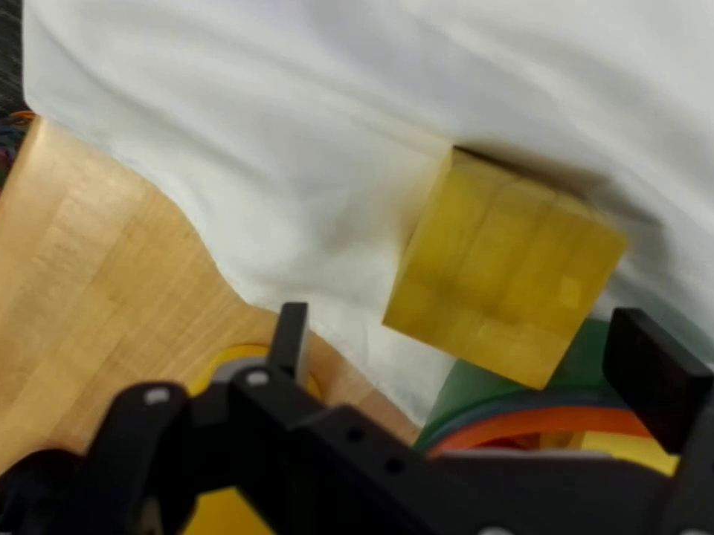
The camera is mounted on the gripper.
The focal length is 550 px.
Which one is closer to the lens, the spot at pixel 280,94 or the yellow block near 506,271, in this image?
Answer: the yellow block near 506,271
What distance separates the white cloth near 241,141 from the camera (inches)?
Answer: about 7.6 in
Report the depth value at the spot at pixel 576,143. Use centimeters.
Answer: about 17.3 cm
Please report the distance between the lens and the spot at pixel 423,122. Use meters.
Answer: about 0.179 m
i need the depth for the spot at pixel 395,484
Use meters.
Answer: about 0.079 m
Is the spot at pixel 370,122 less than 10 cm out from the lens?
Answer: no
